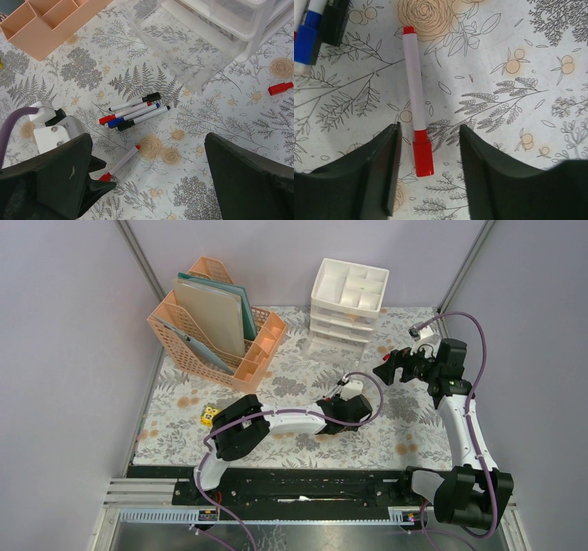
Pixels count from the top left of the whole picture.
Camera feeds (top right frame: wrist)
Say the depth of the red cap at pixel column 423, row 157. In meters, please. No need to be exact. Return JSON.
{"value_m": 0.16}
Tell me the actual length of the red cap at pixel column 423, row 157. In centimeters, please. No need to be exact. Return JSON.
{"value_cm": 3}
